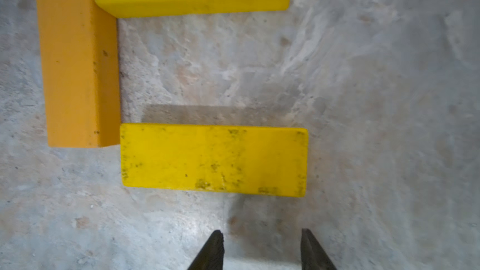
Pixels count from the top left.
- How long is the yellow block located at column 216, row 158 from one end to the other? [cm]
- About 9.0 centimetres.
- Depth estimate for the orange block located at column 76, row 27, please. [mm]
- About 89 millimetres.
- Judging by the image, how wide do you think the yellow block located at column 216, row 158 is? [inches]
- About 1.2 inches.
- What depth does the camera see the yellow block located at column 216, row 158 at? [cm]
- About 8.9 centimetres.
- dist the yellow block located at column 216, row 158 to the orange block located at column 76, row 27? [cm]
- About 8.8 centimetres.
